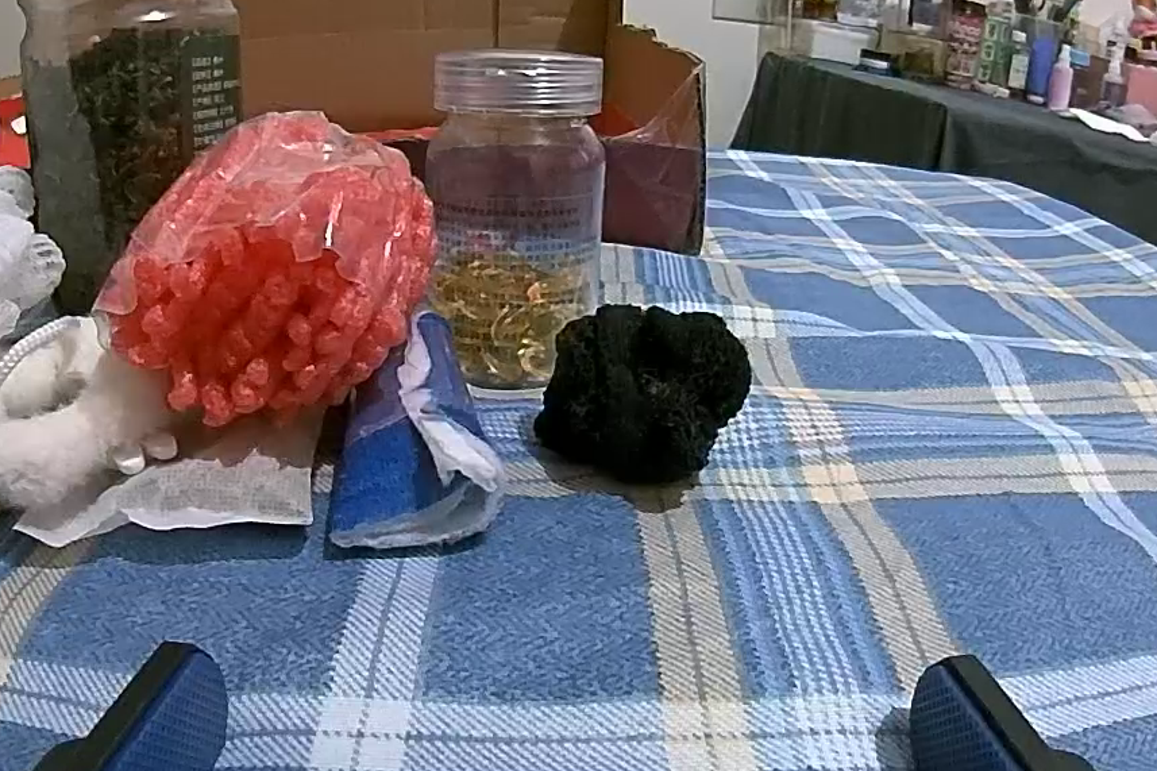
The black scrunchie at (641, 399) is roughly 3.6 centimeters across.
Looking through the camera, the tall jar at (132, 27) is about 15.2 centimeters away.
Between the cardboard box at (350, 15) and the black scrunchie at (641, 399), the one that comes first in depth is the black scrunchie.
